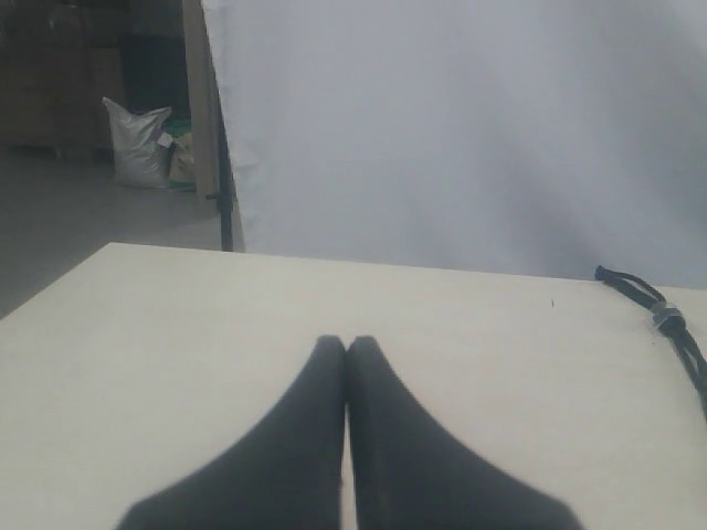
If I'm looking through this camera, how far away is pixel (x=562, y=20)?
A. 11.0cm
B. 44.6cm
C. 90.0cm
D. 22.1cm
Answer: C
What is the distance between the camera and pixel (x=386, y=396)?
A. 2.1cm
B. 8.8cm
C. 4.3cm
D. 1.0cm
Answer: B
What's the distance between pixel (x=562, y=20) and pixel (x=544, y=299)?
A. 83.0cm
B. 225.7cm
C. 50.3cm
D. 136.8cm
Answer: C
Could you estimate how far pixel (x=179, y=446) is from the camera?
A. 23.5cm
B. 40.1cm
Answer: B
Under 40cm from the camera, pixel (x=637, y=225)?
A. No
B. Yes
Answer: A
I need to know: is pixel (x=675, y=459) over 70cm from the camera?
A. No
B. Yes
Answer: A
